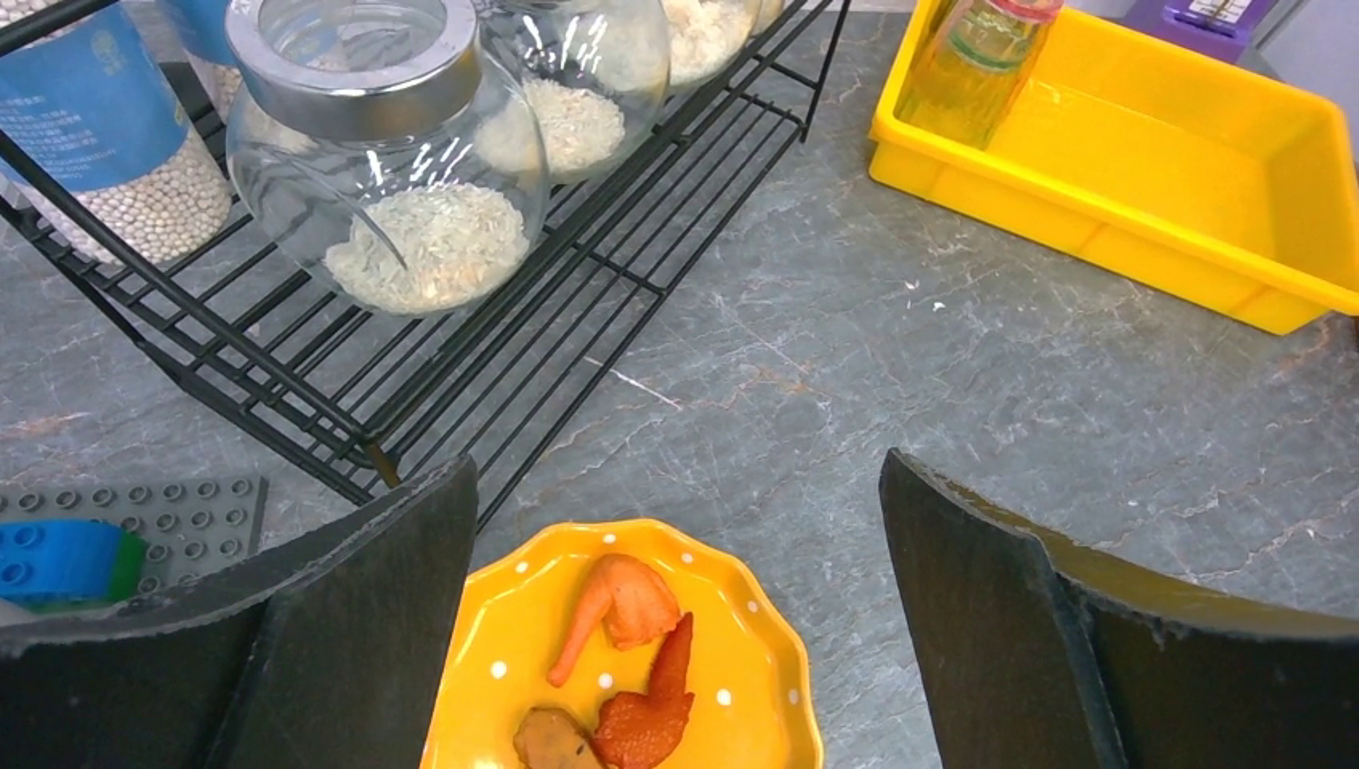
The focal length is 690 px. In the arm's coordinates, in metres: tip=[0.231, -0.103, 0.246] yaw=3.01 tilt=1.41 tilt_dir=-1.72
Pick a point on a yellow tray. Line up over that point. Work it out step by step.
Yellow tray: at (752, 721)
Where the gripper would land: (628, 657)
Offset right in the picture ≈ 0.062 m
Offset up in the picture ≈ -0.028 m
Picture right, in the arm's axes = (cos(yaw), sin(yaw)) = (cos(3.01), sin(3.01)) = (-0.991, 0.131)
Picture up, in the arm's axes = (-sin(yaw), cos(yaw)) = (-0.131, -0.991)
Move = offset right × picture right + offset up × picture up = 0.062 × (-0.991, 0.131) + (-0.028) × (-0.131, -0.991) = (-0.058, 0.036) m
New position = tip + move = (0.231, -0.103) + (-0.058, 0.036) = (0.173, -0.067) m
Distance to move = √((-0.058)² + 0.036²) = 0.068 m
Lined up to begin with (within 0.02 m)? 0.068 ≥ 0.02, so no
